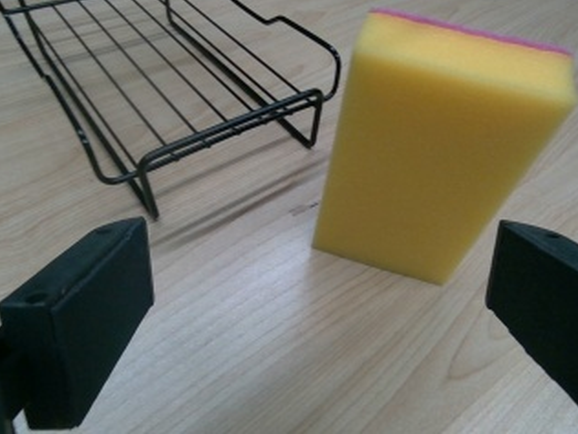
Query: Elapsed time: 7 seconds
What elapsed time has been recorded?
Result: The recorded elapsed time is 7 seconds.
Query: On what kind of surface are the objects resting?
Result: The objects are resting on a light surface with a wood-grain pattern.
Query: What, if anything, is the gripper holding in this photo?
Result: The gripper does not appear to be holding anything.
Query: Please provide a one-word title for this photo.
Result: Tabletop
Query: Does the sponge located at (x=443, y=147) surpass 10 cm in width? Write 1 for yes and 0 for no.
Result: 0
